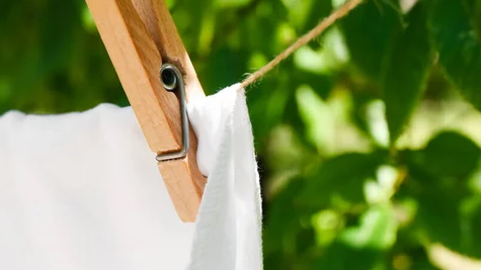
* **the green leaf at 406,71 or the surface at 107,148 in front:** surface at 107,148
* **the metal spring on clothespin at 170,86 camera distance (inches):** 10.9
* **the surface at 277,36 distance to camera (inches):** 17.4
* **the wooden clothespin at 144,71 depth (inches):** 10.6
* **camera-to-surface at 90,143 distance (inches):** 12.0
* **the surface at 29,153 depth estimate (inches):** 12.3
